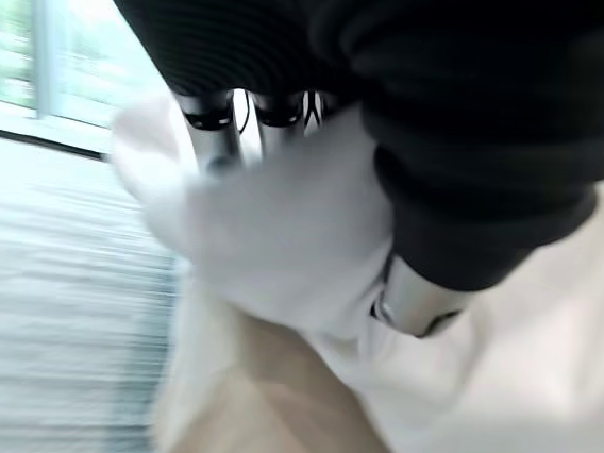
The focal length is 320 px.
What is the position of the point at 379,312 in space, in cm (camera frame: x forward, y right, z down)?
(10.0, 2.5, 2.7)

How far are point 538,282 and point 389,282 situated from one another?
8.2 cm

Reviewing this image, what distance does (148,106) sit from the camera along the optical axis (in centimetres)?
15.1

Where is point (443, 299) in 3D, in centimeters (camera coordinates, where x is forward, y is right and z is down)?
(8.1, 3.6, 1.9)

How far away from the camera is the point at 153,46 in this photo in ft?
0.247

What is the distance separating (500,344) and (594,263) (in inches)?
2.52

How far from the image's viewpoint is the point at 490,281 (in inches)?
2.77

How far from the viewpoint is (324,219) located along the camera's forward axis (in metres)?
0.095

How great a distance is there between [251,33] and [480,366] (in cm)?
12.1

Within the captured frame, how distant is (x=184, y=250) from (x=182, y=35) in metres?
0.074

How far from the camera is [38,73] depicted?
1.502 meters

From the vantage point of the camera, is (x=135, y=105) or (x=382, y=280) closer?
(x=382, y=280)

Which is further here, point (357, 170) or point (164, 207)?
point (164, 207)

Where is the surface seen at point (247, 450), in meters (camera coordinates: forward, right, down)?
(0.145, -0.026, 0.105)

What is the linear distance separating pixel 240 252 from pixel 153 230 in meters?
0.048

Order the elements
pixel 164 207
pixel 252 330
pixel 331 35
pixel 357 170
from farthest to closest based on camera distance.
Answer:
pixel 252 330 > pixel 164 207 > pixel 357 170 > pixel 331 35

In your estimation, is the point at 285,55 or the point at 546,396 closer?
the point at 285,55

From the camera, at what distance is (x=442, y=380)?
106 millimetres

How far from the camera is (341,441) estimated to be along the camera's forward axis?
12.7 centimetres

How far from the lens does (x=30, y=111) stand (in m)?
1.619

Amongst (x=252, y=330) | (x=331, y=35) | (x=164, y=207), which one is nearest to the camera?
(x=331, y=35)

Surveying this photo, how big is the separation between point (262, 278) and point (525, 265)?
0.359 feet

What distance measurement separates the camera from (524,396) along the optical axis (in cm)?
10.4
